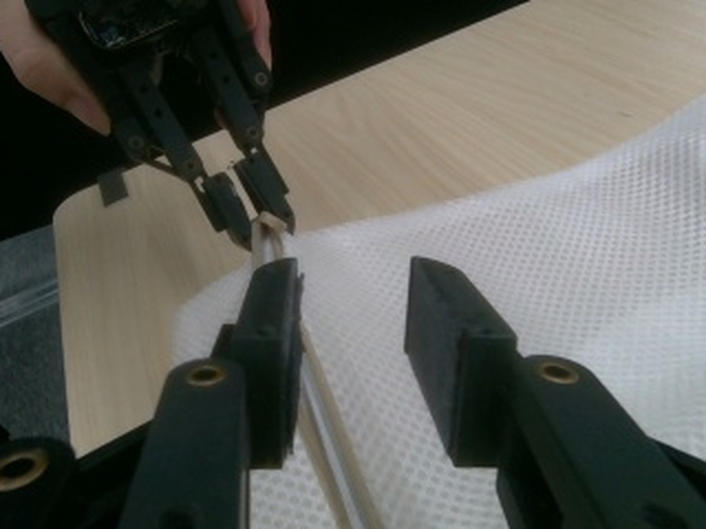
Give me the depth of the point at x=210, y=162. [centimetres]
37.3 centimetres

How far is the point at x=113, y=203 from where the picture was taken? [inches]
14.1 inches

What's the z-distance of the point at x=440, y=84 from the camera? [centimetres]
39.4 centimetres

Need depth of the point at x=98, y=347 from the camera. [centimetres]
26.9 centimetres

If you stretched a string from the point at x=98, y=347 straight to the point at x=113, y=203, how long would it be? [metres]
0.136 metres

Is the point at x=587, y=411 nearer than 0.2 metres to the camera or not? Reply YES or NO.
YES

